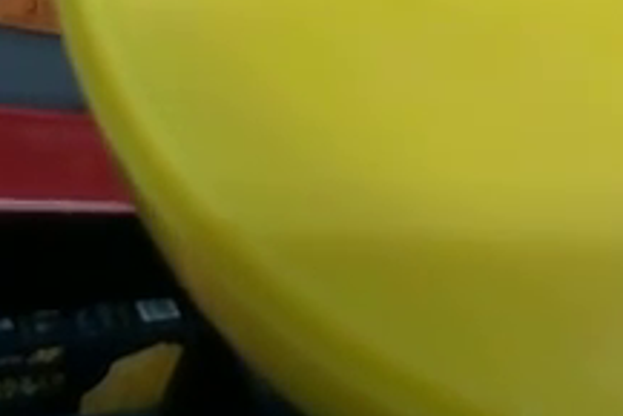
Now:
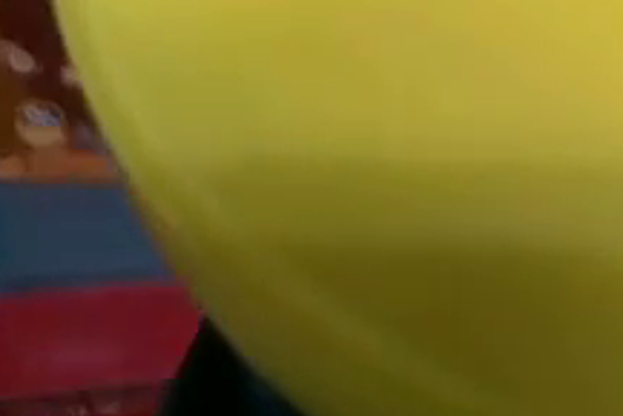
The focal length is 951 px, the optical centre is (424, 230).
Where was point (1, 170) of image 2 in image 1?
out of view
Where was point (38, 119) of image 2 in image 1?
out of view
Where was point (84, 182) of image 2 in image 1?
out of view
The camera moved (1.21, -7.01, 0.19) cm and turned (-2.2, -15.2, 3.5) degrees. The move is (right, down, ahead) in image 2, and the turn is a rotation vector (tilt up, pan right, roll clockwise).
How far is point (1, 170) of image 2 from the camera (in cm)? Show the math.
Same point in image 1: out of view, so can't triangulate
Depth ~ 37.4 cm
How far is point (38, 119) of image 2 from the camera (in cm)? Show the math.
Same point in image 1: out of view, so can't triangulate
Depth ~ 35.8 cm
